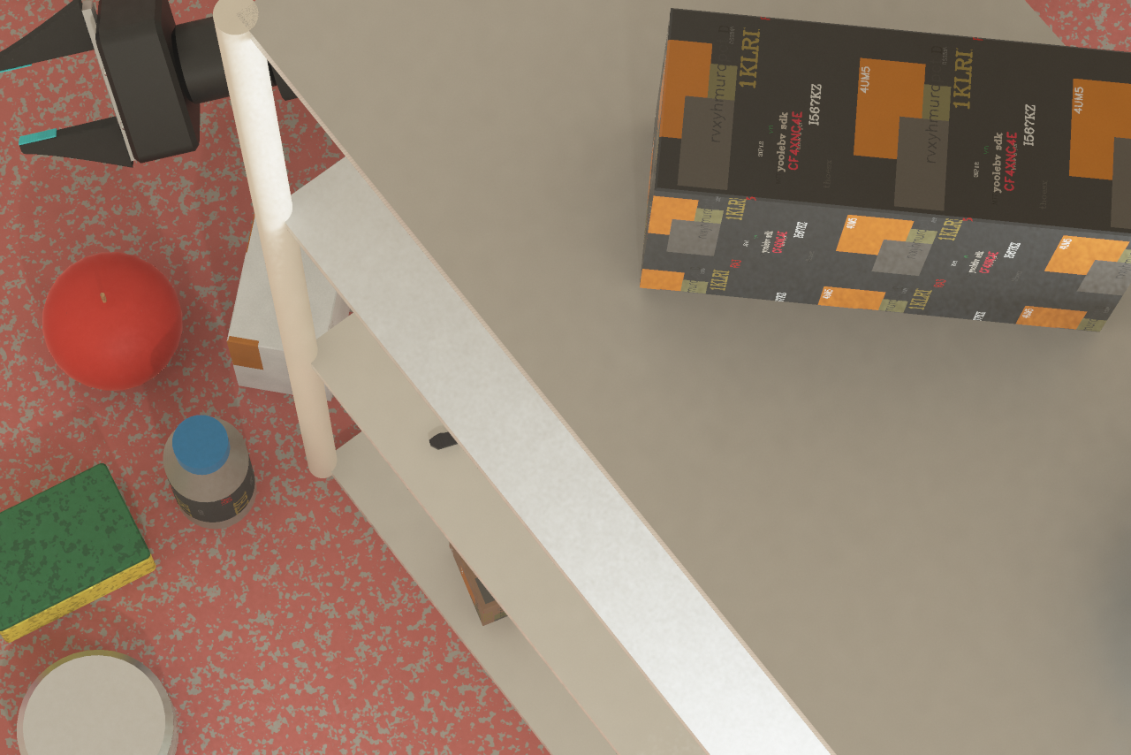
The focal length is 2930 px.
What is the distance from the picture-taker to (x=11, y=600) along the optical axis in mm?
1606

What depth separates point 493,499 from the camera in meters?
1.450

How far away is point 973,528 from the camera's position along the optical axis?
103.5 cm

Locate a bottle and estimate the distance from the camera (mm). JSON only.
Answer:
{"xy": [209, 471], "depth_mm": 1576}

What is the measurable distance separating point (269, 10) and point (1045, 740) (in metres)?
0.388

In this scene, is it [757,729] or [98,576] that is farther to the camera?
[98,576]

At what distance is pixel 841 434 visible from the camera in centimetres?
104.4

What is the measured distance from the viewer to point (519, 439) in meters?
1.250

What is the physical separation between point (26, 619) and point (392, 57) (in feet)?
2.061

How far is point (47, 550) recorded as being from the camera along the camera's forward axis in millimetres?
1615

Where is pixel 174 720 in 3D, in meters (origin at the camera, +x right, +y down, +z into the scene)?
(-0.214, 0.187, 1.599)

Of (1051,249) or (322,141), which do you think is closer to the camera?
(1051,249)

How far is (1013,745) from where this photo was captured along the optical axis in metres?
1.012

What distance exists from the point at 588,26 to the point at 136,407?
65.8 cm

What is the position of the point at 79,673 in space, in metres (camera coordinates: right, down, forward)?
(-0.265, 0.161, 1.595)

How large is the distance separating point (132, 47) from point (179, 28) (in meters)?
0.037

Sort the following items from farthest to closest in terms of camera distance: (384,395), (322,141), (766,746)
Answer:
1. (322,141)
2. (384,395)
3. (766,746)

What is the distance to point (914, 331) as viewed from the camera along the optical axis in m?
1.057
